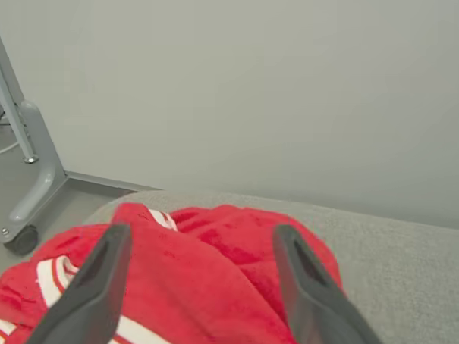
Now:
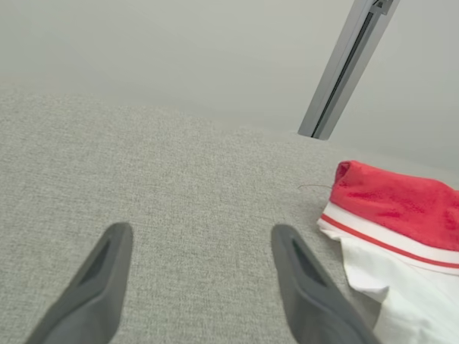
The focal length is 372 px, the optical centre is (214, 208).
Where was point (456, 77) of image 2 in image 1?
out of view
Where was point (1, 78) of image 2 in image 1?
[338, 250]
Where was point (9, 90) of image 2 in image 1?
[362, 281]
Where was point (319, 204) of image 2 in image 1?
out of view
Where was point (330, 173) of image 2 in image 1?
out of view
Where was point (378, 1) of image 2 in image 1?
out of view
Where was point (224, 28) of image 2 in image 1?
out of view
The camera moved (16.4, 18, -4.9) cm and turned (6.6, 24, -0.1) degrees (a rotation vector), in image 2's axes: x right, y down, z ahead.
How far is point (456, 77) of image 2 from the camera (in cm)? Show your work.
Match in image 1: out of view, so can't triangulate
Depth by eye ≈ 63.1 cm
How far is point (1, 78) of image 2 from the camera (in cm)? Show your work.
Match in image 1: (338, 250)
Lens distortion: small
Without the rotation = (338, 250) rotated by (-6.6, -24, 0.1) degrees = (178, 292)
Disparity in y = 292 − 78 = 214 px
Pixels from centre = 292 − 208 = 84 px
Depth = (focal length × move down − pixels from centre × move ahead) / disparity = (372 × 18 − 84 × (-4.9)) / 214 = (6696 − (-411.6)) / 214 = 7107.6 / 214 = 33.2 cm
